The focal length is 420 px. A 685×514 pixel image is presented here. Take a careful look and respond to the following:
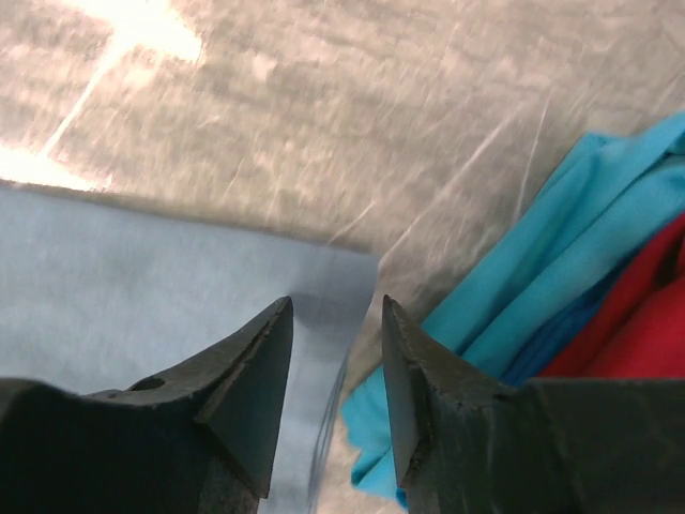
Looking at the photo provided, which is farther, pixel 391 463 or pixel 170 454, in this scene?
pixel 391 463

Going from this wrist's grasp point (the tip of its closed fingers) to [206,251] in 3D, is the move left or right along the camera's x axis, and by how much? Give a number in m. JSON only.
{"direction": "left", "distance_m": 0.049}

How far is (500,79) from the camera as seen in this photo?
0.147 m

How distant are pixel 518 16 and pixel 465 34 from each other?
0.019 m

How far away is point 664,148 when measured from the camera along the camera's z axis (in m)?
0.130

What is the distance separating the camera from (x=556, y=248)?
0.498ft

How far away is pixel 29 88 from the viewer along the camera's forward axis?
0.133 m

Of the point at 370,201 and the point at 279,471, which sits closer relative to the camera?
the point at 370,201

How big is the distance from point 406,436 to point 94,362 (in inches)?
5.70

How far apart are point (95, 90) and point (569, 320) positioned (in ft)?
0.602

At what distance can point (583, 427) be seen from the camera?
0.102ft

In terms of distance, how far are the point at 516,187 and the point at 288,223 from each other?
89mm

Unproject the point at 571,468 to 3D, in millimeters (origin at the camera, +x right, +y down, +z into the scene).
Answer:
(16, 15, 29)

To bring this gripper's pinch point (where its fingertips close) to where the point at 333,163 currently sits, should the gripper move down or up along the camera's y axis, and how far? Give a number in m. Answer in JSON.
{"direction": "up", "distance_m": 0.051}

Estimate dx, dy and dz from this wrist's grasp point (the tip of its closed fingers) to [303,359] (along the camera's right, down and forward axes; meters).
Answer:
(-0.015, 0.025, 0.026)

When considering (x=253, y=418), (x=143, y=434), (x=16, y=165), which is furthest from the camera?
(x=16, y=165)

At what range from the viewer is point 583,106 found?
154 millimetres

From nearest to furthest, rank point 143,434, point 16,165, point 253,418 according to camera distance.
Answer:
point 143,434
point 253,418
point 16,165

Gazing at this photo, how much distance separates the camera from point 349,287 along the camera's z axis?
16.6 cm

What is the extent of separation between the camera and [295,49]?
137mm

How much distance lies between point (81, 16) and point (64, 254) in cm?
8.0

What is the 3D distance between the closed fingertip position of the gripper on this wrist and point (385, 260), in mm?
31

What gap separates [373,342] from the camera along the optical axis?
18.0 centimetres

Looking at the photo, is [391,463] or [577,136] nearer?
[577,136]

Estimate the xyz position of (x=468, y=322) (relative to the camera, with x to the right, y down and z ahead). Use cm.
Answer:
(4.5, 2.6, 16.2)

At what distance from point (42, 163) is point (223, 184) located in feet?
0.197

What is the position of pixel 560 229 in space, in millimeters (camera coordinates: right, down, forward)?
(76, -9, 151)
